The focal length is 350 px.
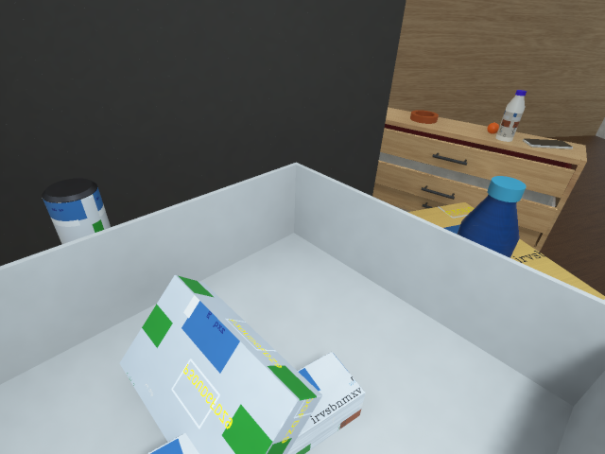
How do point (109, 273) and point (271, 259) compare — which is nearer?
point (109, 273)

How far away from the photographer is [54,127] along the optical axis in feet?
2.15

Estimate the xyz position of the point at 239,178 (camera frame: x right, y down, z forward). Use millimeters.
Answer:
(-153, -118, 841)

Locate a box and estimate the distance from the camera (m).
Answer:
[216,376], 0.264 m

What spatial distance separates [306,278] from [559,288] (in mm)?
273

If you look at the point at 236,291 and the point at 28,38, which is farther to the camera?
the point at 28,38

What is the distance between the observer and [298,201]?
518 millimetres

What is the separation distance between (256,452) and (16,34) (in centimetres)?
72.2

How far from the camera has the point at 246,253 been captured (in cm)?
49.4

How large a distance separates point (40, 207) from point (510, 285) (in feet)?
2.78

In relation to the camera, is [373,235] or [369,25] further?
[369,25]

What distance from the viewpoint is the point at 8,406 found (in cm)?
31.0

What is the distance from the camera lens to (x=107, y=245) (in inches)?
13.50

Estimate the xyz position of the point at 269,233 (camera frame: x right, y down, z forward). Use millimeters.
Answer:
(-48, 9, 513)

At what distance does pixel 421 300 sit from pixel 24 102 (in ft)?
2.42

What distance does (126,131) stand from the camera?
70.1 centimetres

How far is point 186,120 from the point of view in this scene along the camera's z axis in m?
0.73

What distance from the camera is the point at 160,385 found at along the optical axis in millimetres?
288
